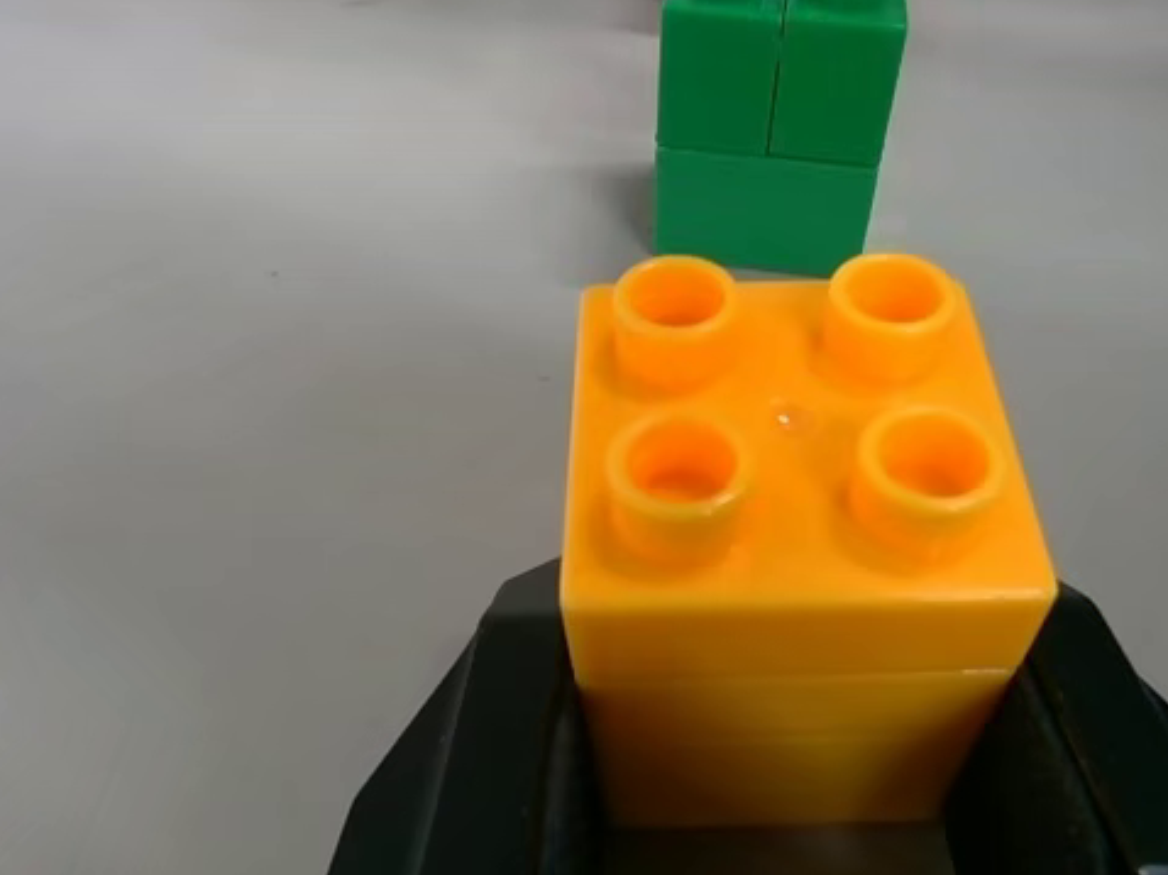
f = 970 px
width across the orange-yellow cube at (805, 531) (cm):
3
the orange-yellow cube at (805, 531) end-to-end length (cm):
5
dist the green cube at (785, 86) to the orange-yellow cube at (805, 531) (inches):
3
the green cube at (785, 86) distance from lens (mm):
123
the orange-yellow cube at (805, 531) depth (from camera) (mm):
66
